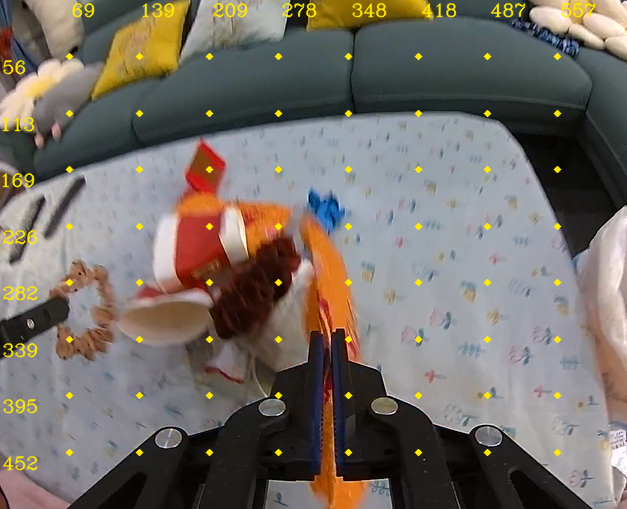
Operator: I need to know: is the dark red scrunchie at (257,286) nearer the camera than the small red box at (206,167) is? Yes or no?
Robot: yes
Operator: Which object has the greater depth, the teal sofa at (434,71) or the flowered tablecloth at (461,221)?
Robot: the teal sofa
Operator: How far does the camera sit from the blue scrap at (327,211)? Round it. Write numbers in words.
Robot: fourteen inches
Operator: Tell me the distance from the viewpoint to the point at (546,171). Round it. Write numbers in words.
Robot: thirty-six inches
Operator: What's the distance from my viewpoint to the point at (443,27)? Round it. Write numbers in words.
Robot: thirty-one inches
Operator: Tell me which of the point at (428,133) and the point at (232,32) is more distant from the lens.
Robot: the point at (232,32)
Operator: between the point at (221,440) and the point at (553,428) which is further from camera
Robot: the point at (553,428)
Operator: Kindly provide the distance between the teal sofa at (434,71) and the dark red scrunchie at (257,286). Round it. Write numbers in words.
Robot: thirty inches
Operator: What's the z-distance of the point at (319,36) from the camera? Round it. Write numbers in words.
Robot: thirty-five inches
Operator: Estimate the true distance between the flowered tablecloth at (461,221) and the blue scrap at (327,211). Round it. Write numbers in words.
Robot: six inches
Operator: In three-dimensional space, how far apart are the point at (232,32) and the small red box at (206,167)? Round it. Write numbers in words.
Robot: thirty-two inches
